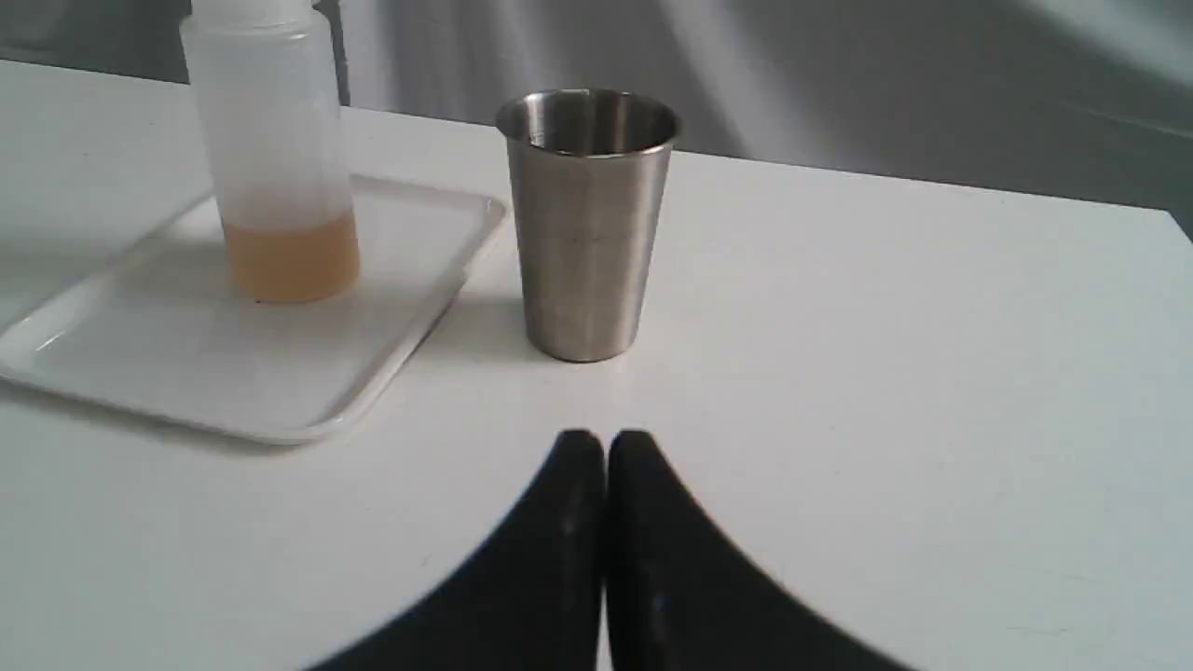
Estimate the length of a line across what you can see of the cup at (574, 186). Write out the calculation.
Real size ≈ 14.9 cm
Opposite edges: (540, 351), (595, 89)
Size in pixels = √((595 − 540)² + (351 − 89)²) = 268 px
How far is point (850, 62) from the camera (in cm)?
123.2
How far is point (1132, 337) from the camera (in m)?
0.53
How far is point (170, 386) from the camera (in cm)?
41.3
